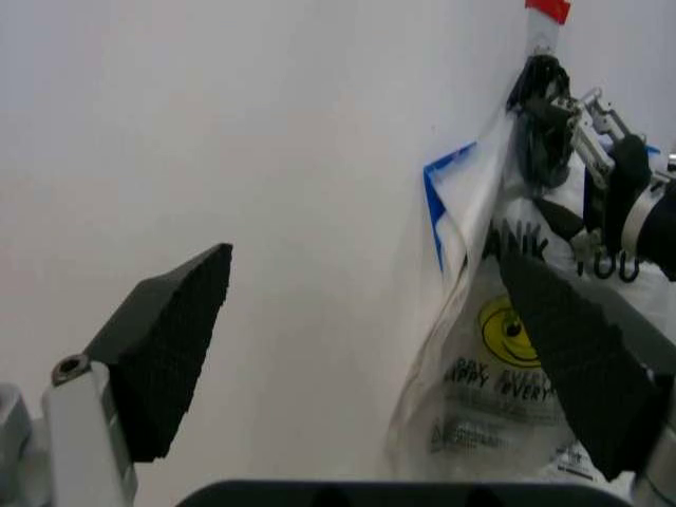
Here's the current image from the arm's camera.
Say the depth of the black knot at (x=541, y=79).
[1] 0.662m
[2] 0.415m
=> [2]
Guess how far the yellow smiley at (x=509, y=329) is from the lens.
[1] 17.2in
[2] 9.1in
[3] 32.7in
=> [1]
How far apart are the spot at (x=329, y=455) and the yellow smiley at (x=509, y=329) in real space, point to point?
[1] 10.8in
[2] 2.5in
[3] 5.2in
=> [1]
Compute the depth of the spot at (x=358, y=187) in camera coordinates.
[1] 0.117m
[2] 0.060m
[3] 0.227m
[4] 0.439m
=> [4]
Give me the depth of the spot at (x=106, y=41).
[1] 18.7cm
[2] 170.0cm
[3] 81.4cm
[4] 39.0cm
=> [4]
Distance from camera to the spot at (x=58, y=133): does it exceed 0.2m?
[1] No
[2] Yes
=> [2]
